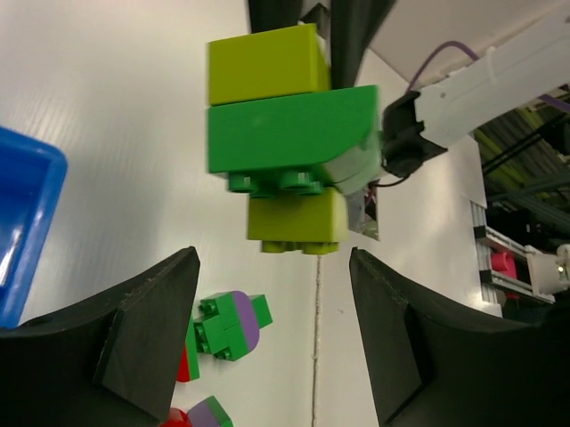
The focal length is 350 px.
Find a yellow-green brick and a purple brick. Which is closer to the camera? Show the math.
Yellow-green brick: at (270, 64), depth ≈ 9.4 cm
Purple brick: at (246, 313), depth ≈ 35.2 cm
Compare the depths: 9.4 < 35.2
Closer to the camera: yellow-green brick
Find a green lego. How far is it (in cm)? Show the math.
Pixel: (305, 142)
Edges: (209, 157), (377, 135)
Size in pixels = √((377 − 209)² + (157 − 135)²) = 169 px
True size ≈ 4.7 cm
Distance from the camera = focal length × true size / size in pixels = 350 × 4.7 / 169 = 9.7 cm
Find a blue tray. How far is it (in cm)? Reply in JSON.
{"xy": [32, 166], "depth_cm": 23.1}
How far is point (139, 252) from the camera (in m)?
0.328
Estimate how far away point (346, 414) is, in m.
0.440
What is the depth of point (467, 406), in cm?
6.0
